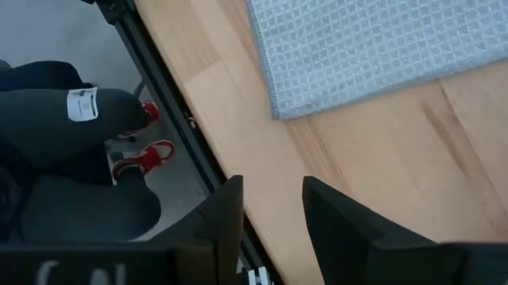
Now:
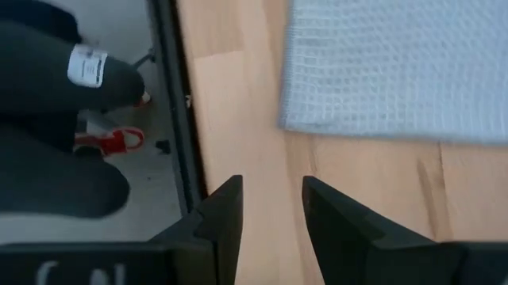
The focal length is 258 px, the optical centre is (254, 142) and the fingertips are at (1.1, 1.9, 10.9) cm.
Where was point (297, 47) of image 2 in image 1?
[266, 40]
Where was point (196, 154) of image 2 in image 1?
[213, 163]
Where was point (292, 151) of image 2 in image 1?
[296, 136]
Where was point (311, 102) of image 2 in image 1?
[296, 86]
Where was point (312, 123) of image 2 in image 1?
[303, 105]
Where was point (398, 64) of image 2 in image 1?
[367, 18]
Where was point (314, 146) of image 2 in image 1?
[315, 124]
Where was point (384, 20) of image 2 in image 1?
out of view
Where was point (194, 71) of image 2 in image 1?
[186, 93]
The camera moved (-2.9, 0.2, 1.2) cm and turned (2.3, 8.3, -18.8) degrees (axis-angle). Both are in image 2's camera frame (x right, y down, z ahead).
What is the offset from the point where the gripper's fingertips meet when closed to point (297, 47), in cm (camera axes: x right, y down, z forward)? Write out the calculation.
In image 1: (266, 40)
Lens distortion: small
Corrected for the turn = (266, 40) rotated by (-2.3, -8.3, 18.8) degrees = (259, 55)
Disparity in x = 259 - 297 = -38 px
Pixels from centre = 259 - 254 = 5 px
Depth = (focal length × move right - pixels from centre × move ahead) / disparity = (258 × (-2.9) - 5 × 1.2) / (-38) = (-748.2 - 6) / (-38) = -754.2 / (-38) = 19.8 cm
Right of the camera = (x - centre x) × depth / focal length = (297 - 254) × 19.8 / 258 = 3.3 cm
Down from the camera = (y - centre y) × depth / focal length = (47 - 142) × 19.8 / 258 = -7.3 cm
Offset = (right, down, depth) - fingertips = (3.3, -7.3, 19.8) - (1.1, 1.9, 10.9) = (2.2, -9.2, 8.9) cm
If I closed now, would that point be between the fingertips? no
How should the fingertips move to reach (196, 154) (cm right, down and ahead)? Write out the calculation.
In image 1: (213, 163)
Lens distortion: small
Corrected for the turn = (213, 163) rotated by (-2.3, -8.3, 18.8) degrees = (167, 153)
Disparity in x = 167 - 196 = -29 px
Pixels from centre = 167 - 254 = -87 px
Depth = (focal length × move right - pixels from centre × move ahead) / disparity = (258 × (-2.9) - (-87) × 1.2) / (-29) = (-748.2 - (-104.4)) / (-29) = -643.8 / (-29) = 22.2 cm
Right of the camera = (x - centre x) × depth / focal length = (196 - 254) × 22.2 / 258 = -5.0 cm
Down from the camera = (y - centre y) × depth / focal length = (154 - 142) × 22.2 / 258 = 1.0 cm
Offset = (right, down, depth) - fingertips = (-5.0, 1.0, 22.2) - (1.1, 1.9, 10.9) = (-6.1, -0.9, 11.3) cm
If I closed now, would that point be between the fingertips? no
